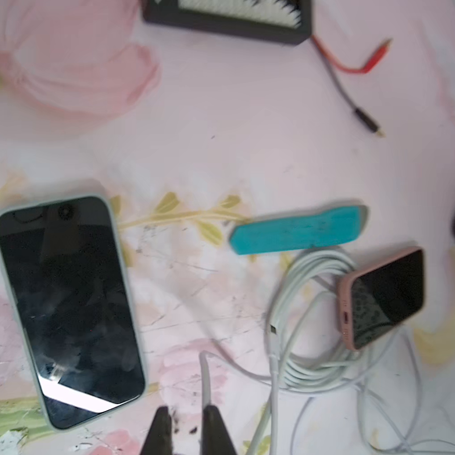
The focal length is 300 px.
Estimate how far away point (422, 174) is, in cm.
35.7
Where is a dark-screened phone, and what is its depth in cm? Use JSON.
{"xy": [70, 312], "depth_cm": 20.4}
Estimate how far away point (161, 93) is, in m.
0.226
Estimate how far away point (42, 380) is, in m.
0.202
